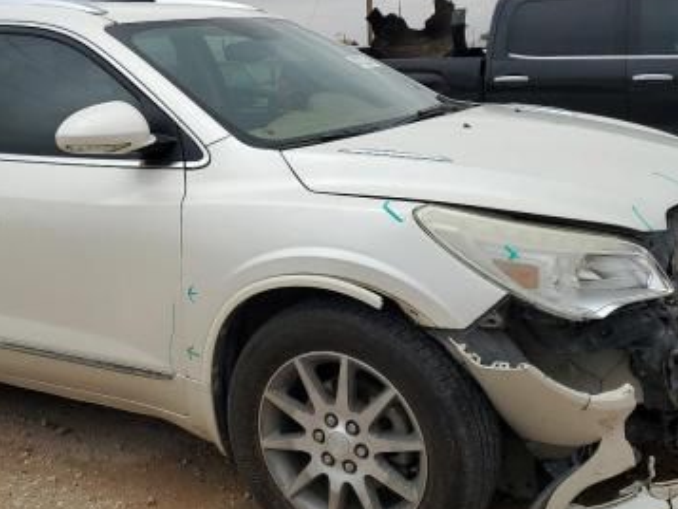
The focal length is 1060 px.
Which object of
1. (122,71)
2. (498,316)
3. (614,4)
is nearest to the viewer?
(498,316)

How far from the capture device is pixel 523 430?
3.00 meters

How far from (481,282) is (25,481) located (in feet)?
6.75

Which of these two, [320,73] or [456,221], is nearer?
[456,221]

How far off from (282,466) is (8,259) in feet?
4.09

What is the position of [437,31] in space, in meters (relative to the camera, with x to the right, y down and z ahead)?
(1.05, -2.37, 11.25)

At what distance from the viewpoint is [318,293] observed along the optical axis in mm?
3152

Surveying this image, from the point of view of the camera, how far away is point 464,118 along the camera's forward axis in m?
4.06

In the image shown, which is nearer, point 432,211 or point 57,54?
point 432,211

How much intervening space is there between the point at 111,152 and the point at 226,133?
0.41m

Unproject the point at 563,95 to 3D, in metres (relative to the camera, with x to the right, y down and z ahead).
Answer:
(1.88, -1.34, 9.06)

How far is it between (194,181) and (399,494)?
114cm

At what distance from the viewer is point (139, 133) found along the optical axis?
3264 mm

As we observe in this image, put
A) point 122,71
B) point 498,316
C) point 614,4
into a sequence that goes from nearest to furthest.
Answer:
point 498,316
point 122,71
point 614,4

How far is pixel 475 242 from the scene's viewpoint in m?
2.93

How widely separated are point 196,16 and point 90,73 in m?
0.62

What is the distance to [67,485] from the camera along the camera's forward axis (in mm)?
3918

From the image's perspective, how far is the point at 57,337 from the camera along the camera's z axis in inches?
144

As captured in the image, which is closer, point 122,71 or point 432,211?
point 432,211

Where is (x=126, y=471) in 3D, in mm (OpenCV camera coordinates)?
(-811, 829, 4015)

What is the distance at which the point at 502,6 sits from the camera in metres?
9.37

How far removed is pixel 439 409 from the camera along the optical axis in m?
2.95

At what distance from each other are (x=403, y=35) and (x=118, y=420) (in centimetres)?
754
